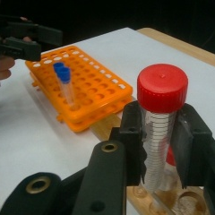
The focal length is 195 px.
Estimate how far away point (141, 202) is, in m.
0.229
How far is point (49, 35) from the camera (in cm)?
32.8
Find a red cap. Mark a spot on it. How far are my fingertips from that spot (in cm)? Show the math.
Where the fingertips would meet: pixel (152, 122), depth: about 11.2 cm
Red cap: pixel (161, 87), depth: about 6.5 cm
Forward = object depth - fingertip depth = 6.5 - 11.2 = -4.7 cm
Right of the fingertips: about -0.1 cm
Down from the fingertips: about -1.5 cm
Distance = sqrt(forward^2 + right^2 + down^2) = sqrt((-4.7)^2 + (-0.1)^2 + (-1.5)^2) = 4.9 cm
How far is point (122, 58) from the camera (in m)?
0.525
